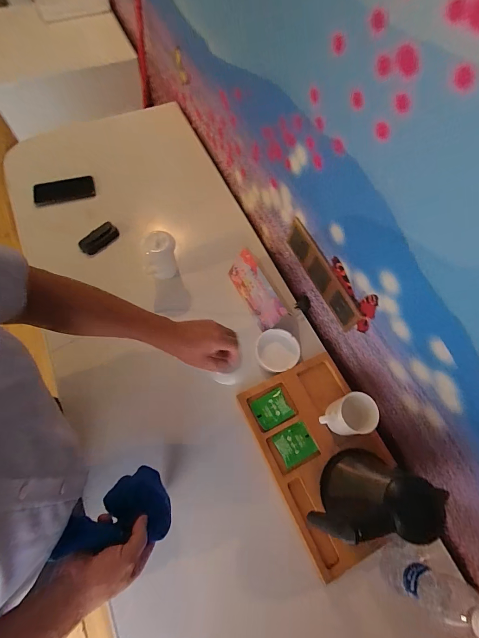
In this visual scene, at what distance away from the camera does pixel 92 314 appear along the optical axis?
49.0 cm

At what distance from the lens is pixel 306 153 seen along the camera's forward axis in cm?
54.8

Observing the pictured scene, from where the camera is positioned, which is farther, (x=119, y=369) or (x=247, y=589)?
(x=119, y=369)

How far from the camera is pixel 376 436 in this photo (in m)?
0.618

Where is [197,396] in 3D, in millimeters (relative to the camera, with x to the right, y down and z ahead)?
(-93, 173, 689)

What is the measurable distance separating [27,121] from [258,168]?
1516 mm

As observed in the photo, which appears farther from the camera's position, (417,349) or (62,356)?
(62,356)

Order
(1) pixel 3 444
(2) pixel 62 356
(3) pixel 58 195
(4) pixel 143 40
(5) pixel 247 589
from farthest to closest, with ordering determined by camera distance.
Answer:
1. (4) pixel 143 40
2. (3) pixel 58 195
3. (2) pixel 62 356
4. (5) pixel 247 589
5. (1) pixel 3 444

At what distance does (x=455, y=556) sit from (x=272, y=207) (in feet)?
2.673

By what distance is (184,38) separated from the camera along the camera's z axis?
3.219 ft

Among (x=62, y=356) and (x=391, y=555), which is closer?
(x=391, y=555)

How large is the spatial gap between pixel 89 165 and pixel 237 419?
90.0cm

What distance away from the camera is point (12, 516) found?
301 mm

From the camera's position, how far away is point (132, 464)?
2.060 feet

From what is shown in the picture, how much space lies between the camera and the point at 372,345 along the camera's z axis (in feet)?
1.921

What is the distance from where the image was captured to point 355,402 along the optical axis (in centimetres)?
57.2

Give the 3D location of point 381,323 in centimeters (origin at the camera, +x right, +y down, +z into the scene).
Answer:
(24.9, 0.8, 54.0)

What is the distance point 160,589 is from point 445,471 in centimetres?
53.4

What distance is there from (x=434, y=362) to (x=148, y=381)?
0.556 metres

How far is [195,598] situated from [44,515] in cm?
35.0

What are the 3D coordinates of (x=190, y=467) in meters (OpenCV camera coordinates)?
(-0.101, 0.307, 0.632)

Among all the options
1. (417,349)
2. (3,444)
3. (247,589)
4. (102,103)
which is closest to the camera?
(3,444)

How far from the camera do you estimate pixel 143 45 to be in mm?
1222
